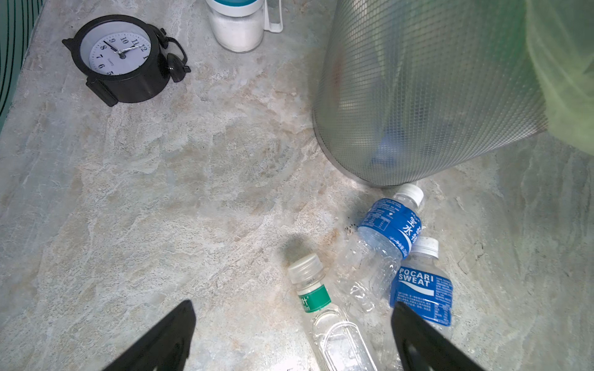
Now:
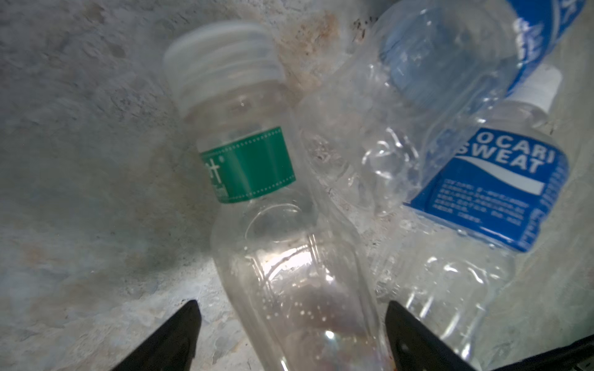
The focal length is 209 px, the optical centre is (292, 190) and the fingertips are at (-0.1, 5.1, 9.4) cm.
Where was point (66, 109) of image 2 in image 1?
[251, 283]
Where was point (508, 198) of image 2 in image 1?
[422, 299]
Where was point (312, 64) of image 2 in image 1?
[331, 247]
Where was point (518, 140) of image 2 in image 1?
[417, 272]
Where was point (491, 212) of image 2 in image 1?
[416, 305]
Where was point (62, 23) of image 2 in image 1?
[252, 256]
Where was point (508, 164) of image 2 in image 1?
[417, 283]
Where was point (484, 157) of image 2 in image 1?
[408, 281]
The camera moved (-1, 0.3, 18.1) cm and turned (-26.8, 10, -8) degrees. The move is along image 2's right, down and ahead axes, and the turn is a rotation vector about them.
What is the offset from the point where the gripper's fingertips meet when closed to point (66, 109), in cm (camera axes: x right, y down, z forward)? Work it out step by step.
Same point in image 1: (251, 283)
Lens distortion: small
Corrected for the turn = (251, 283) rotated by (26.8, -10, 8) degrees = (210, 173)
Shift in x = 210 - 66 = 144 px
Pixels from centre = 210 - 292 = -82 px
Depth = (focal length * move right - pixels from centre * move ahead) / shift = (209 * (-1) - (-82) * 18.1) / 144 = (-209 - (-1484.2)) / 144 = 1275.2 / 144 = 8.9 cm
Right of the camera ~ -9.7 cm
Down from the camera ~ -3.2 cm
From the fingertips = (right, down, depth) - fingertips = (-9.7, -3.2, 8.9) - (-0.1, 5.1, 9.4) = (-9.6, -8.3, -0.5) cm
Would closing now pinch that exact spot? no
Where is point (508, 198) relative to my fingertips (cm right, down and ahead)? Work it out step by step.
Same point in image 1: (422, 299)
Lens distortion: small
Corrected for the turn = (422, 299) rotated by (26.8, -10, 8) degrees = (357, 200)
Shift in x = 357 - 508 = -151 px
Pixels from centre = 357 - 292 = 65 px
Depth = (focal length * move right - pixels from centre * move ahead) / shift = (209 * (-1) - 65 * 18.1) / (-151) = (-209 - 1176.5) / (-151) = -1385.5 / (-151) = 9.2 cm
Right of the camera = (x - centre x) * depth / focal length = (508 - 292) * 9.2 / 209 = 9.5 cm
Down from the camera = (y - centre y) * depth / focal length = (198 - 190) * 9.2 / 209 = 0.4 cm
From the fingertips = (right, down, depth) - fingertips = (9.5, 0.4, 9.2) - (-0.1, 5.1, 9.4) = (9.6, -4.7, -0.2) cm
Would closing now pinch that exact spot? no
